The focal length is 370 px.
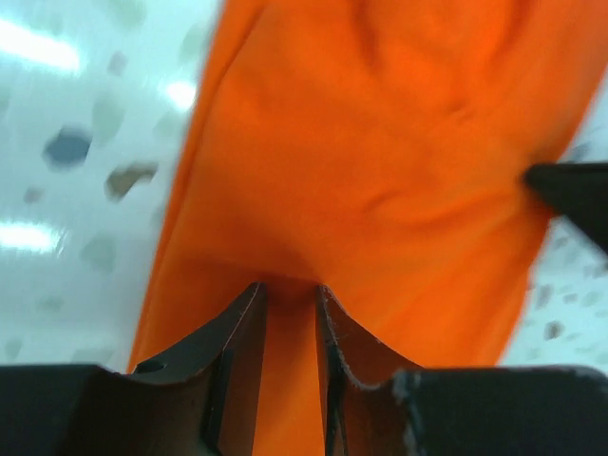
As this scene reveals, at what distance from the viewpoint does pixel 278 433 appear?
0.18 meters

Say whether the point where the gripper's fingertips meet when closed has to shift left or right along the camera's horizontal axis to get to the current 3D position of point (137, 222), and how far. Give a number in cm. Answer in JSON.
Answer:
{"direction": "left", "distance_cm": 6.1}

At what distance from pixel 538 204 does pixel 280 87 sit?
0.18 metres

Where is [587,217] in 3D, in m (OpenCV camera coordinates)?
(0.144, -0.007, 0.190)

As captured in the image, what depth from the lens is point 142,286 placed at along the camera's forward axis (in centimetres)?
15.5

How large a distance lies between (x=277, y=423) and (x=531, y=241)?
18.7 cm

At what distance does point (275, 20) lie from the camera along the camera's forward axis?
5.52 inches

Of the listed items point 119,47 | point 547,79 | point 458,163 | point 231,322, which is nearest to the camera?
point 231,322

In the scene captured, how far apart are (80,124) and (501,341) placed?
0.26 meters

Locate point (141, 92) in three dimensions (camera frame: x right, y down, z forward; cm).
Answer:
(-6.3, -5.1, 13.7)

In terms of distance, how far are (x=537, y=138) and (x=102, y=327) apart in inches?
9.81

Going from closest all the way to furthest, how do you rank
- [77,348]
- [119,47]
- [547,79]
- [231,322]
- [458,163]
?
1. [231,322]
2. [119,47]
3. [77,348]
4. [458,163]
5. [547,79]

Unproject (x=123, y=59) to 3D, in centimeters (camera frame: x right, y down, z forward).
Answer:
(-6.7, -6.2, 13.2)

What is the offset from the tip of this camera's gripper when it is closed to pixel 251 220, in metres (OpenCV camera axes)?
(-0.016, -0.029, 0.004)

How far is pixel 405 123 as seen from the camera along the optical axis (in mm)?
173

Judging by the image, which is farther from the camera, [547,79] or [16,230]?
[547,79]

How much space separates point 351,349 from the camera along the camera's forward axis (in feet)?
0.27

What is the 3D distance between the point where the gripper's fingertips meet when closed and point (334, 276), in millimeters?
33

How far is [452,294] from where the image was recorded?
21.7cm

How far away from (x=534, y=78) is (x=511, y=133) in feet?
0.11

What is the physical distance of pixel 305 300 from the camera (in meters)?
0.17

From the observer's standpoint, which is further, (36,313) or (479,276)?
(479,276)

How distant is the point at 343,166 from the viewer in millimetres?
164

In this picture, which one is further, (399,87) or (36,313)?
(399,87)

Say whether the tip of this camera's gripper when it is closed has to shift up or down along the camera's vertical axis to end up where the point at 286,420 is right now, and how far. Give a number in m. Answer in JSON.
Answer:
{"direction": "down", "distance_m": 0.068}

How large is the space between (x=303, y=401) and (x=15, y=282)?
0.13 m

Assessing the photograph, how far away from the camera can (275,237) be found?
0.519 feet
